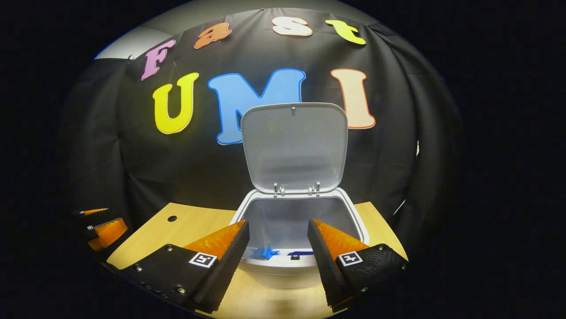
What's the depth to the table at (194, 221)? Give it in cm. 50.0 cm.
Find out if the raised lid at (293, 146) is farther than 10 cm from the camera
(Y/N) Y.
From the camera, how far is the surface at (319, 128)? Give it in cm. 23.7 cm.
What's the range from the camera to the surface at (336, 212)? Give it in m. 0.287 m.
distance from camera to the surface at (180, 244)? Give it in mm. 348 mm.
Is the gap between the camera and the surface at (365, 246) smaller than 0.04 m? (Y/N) N.
